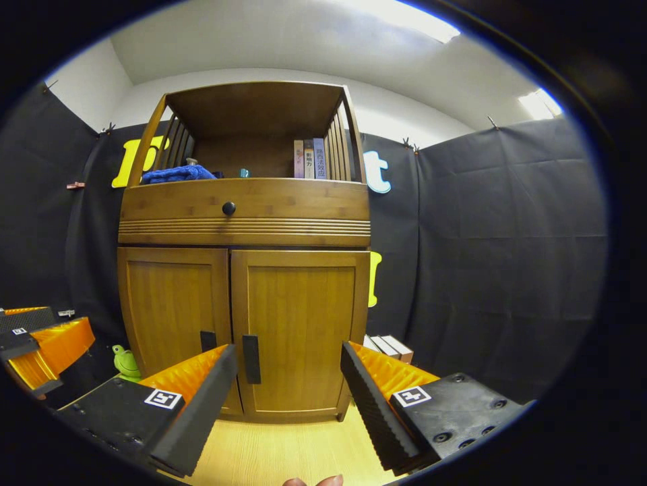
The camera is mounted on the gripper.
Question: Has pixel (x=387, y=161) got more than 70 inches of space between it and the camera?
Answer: no

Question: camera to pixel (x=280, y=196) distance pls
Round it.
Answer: 16 inches or so.

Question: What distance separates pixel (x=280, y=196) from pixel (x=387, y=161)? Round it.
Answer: It's about 39 inches.

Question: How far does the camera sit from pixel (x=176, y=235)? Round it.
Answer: 14 inches, roughly.

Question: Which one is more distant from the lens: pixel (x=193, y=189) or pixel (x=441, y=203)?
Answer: pixel (x=441, y=203)

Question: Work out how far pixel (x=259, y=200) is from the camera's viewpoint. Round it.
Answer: It's about 15 inches away.

